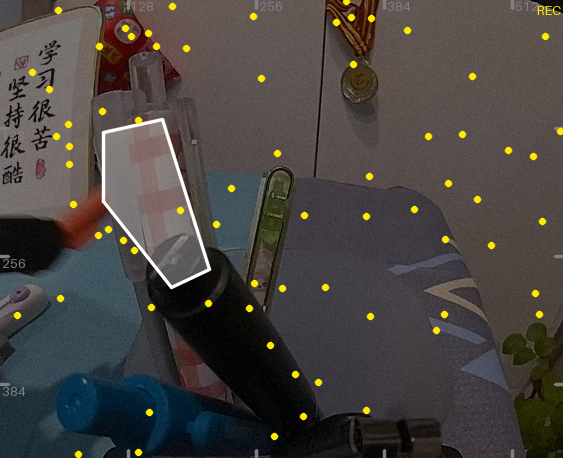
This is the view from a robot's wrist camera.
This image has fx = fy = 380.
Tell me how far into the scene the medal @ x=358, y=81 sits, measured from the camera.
About 52.7 cm.
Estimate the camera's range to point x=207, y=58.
About 57.2 cm.
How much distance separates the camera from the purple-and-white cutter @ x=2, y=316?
About 19.3 cm.
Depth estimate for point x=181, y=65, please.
About 58.3 cm.
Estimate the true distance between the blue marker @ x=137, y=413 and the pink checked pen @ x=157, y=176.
About 4.2 cm.
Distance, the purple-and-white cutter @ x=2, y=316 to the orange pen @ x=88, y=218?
About 12.7 cm.
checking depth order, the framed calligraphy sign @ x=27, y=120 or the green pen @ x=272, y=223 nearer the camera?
The green pen.
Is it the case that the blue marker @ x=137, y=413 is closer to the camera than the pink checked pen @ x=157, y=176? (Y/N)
Y.
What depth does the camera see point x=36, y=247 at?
About 11.1 cm.
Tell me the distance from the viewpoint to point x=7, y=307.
About 20.0 cm.
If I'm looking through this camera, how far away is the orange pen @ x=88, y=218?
About 13.9 cm.
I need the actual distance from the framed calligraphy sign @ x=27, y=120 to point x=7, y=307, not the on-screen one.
About 22.5 cm.
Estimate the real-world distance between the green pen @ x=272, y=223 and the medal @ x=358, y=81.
About 49.1 cm.
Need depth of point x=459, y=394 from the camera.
About 17.3 cm.
